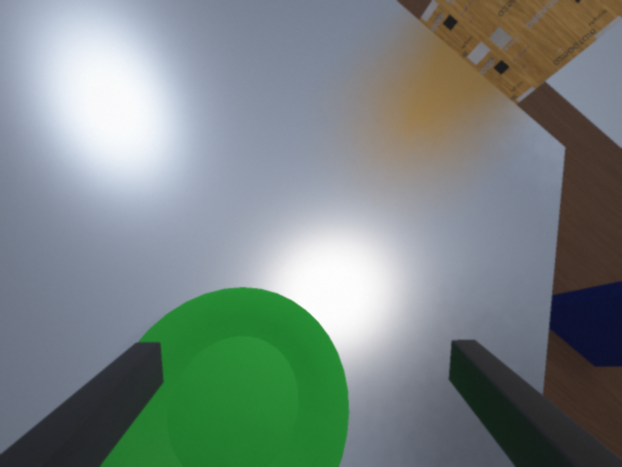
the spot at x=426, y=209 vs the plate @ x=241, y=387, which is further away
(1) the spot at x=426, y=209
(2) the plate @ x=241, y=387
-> (1)
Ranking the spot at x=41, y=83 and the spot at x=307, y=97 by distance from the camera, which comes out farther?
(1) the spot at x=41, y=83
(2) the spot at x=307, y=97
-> (2)
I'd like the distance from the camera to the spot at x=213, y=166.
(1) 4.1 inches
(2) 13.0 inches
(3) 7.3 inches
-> (2)
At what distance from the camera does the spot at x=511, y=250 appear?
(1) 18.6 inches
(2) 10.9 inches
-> (1)
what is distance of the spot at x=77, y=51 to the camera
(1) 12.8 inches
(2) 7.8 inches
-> (1)
